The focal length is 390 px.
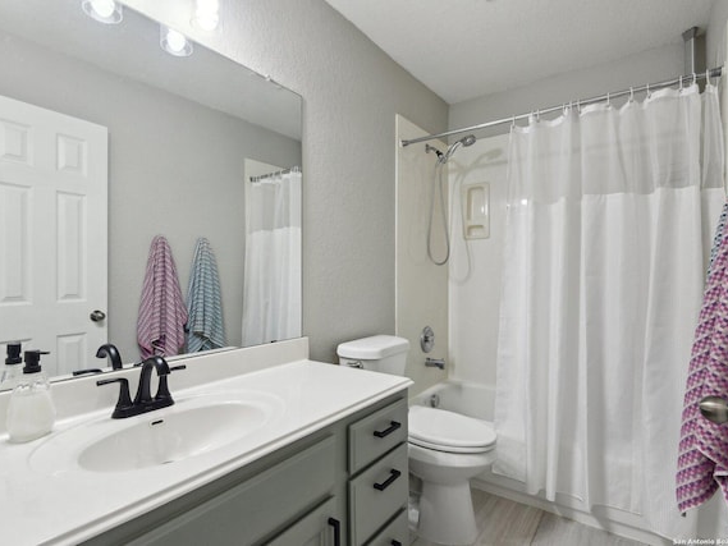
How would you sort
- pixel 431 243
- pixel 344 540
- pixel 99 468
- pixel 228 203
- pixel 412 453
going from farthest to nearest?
pixel 431 243 > pixel 412 453 > pixel 228 203 > pixel 344 540 > pixel 99 468

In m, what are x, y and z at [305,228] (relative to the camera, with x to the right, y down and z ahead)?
(-0.25, -0.19, 1.66)

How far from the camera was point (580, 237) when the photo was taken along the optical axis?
6.17 feet

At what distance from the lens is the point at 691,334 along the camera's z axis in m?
1.57

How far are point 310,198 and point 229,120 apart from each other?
432mm

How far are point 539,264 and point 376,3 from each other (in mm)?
1435

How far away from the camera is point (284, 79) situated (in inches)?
61.6

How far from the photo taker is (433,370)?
252 centimetres

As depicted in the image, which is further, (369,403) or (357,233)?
(357,233)

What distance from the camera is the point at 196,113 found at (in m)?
1.31

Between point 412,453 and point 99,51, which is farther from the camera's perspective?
point 412,453

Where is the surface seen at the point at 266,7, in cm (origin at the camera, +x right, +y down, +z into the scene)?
(-37, -101, 149)

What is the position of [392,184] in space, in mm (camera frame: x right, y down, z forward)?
(158, -489, 2172)

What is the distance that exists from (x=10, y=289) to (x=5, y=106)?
1.37 ft

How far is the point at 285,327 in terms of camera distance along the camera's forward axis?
5.21 feet

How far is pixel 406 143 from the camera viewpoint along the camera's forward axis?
226 centimetres

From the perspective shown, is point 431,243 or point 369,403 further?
point 431,243

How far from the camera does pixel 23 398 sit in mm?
857

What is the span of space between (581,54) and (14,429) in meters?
2.75

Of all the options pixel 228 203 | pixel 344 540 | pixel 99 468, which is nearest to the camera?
pixel 99 468

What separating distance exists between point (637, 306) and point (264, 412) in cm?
164

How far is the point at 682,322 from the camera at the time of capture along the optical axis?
1.59 m

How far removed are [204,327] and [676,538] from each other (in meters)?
2.04
